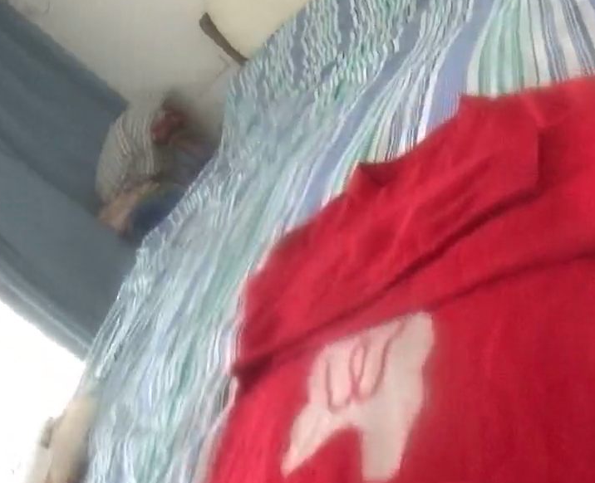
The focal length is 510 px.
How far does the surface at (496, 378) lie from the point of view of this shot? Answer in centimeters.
~22 cm
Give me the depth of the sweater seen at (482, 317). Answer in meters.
~0.26 m
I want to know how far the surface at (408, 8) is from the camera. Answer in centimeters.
~117 cm
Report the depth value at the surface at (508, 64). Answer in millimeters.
~459 mm
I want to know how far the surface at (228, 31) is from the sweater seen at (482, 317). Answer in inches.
~78 in
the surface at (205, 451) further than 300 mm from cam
yes
